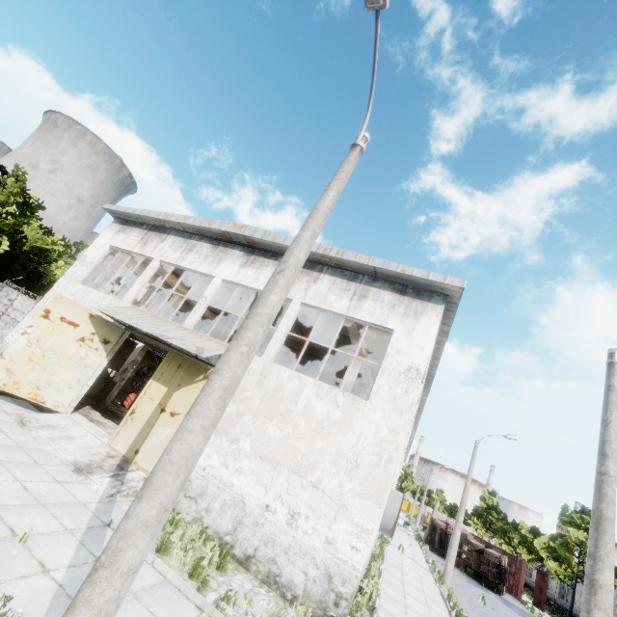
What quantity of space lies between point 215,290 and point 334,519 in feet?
31.8

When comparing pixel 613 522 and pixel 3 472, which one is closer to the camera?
pixel 613 522

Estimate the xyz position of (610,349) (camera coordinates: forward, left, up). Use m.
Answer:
(8.16, -8.00, -1.08)

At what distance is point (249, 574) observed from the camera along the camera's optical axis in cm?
812

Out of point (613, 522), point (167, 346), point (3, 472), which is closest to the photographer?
point (613, 522)

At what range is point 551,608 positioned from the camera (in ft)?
99.1

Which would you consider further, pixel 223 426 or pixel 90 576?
pixel 223 426

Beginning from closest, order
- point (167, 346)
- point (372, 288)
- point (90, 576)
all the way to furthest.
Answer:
point (90, 576) < point (372, 288) < point (167, 346)

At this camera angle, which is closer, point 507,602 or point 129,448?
point 129,448

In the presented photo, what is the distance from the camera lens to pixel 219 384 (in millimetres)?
3947

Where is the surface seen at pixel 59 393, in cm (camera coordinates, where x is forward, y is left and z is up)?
(1212, 979, -335)

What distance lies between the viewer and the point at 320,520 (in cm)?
839

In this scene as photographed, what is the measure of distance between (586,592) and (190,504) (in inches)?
382

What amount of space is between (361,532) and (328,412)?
318cm

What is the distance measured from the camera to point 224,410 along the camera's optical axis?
3998 millimetres

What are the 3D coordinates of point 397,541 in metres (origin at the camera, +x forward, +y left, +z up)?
(26.03, -7.52, -19.65)

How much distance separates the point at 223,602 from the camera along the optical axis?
6.41 metres

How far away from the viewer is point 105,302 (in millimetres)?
14812

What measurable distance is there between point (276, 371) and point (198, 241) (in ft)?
27.6

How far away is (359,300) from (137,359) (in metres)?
14.3

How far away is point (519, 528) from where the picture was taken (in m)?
43.1

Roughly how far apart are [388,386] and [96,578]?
319 inches

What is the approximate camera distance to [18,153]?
228 ft
